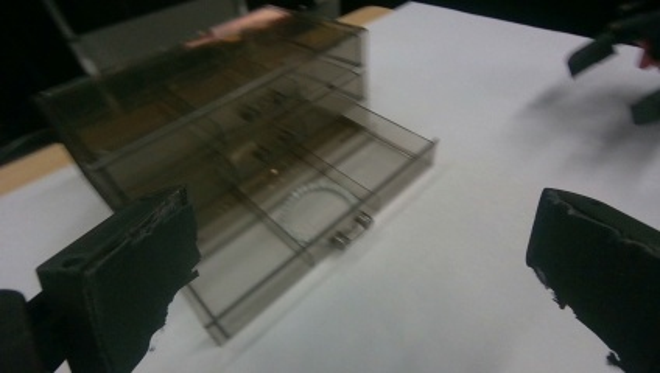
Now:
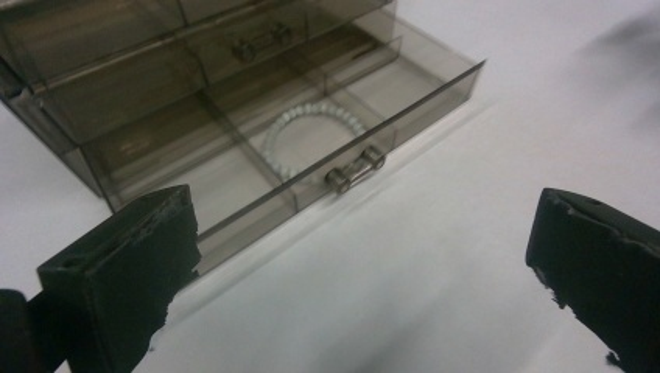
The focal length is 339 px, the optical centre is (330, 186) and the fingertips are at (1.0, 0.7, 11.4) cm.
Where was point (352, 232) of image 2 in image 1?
[355, 278]
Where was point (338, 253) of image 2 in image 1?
[346, 295]
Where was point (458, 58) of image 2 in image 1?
[419, 137]
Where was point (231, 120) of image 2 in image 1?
[253, 201]
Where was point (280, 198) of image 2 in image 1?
[301, 257]
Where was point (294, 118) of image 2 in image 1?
[302, 195]
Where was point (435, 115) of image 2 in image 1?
[407, 182]
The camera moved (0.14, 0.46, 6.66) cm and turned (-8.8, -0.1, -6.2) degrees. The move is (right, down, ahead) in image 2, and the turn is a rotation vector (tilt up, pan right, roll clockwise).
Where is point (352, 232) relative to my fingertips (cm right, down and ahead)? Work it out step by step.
Match in image 1: (355, 278)
Lens distortion: small
With the camera's turn undone = (355, 278) rotated by (8.8, 0.1, 6.2) degrees = (348, 226)
Shift in y = 226 - 232 = -6 px, too small to triangulate
Depth by eye ≈ 17.6 cm
Right of the camera = (x - centre x) × depth / focal length = (352 - 330) × 17.6 / 339 = 1.1 cm
Down from the camera = (y - centre y) × depth / focal length = (232 - 186) × 17.6 / 339 = 2.4 cm
From the fingertips = (right, down, depth) - fingertips = (1.1, 2.4, 17.6) - (1.0, 0.7, 11.4) = (0.1, 1.7, 6.2) cm
Between the fingers? no
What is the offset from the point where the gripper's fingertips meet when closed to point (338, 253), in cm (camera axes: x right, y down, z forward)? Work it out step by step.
Match in image 1: (346, 295)
Lens distortion: small
With the camera's turn undone = (346, 295) rotated by (8.8, 0.1, 6.2) degrees = (337, 241)
Shift in y = 241 - 253 = -12 px
Pixels from centre = 241 - 186 = 55 px
Depth = (focal length × move down - pixels from centre × move ahead) / shift = (339 × 0.46 - 55 × 6.66) / (-12) = (155.94 - 366.3) / (-12) = -210.36 / (-12) = 17.5 cm
Right of the camera = (x - centre x) × depth / focal length = (338 - 330) × 17.5 / 339 = 0.4 cm
Down from the camera = (y - centre y) × depth / focal length = (253 - 186) × 17.5 / 339 = 3.5 cm
From the fingertips = (right, down, depth) - fingertips = (0.4, 3.5, 17.5) - (1.0, 0.7, 11.4) = (-0.6, 2.8, 6.1) cm
Between the fingers? no
